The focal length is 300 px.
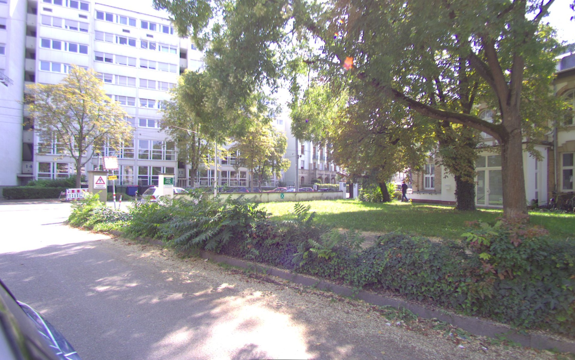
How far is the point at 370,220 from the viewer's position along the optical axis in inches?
391

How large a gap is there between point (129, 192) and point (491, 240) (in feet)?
129

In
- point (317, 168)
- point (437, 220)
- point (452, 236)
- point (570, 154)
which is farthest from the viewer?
point (317, 168)

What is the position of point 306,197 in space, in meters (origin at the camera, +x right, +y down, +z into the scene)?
(1.88, 1.43, 23.89)

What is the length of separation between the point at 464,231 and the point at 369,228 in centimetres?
233

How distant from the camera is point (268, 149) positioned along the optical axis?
25.1 metres

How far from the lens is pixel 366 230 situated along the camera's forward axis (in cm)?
821

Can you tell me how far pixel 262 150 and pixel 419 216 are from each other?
1725cm

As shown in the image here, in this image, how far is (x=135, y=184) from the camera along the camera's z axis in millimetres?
42418

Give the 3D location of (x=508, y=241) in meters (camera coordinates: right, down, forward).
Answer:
(4.72, 1.26, 6.24)

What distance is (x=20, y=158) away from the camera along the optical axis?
119 ft

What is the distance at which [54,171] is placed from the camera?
37.3 m

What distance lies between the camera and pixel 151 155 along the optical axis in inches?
1713

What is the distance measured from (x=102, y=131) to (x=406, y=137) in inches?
1295

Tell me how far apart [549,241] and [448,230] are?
1.92 metres

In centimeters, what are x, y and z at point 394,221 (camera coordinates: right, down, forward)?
(359, 132, 964)

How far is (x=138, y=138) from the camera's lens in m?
42.8

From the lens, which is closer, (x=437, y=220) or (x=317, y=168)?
(x=437, y=220)

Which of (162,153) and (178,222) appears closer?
(178,222)

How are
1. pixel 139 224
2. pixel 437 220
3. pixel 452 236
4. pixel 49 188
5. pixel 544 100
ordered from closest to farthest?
pixel 452 236
pixel 139 224
pixel 437 220
pixel 544 100
pixel 49 188

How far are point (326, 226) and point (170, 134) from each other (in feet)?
120

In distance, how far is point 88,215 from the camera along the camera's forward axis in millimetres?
9813

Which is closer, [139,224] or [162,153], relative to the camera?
[139,224]
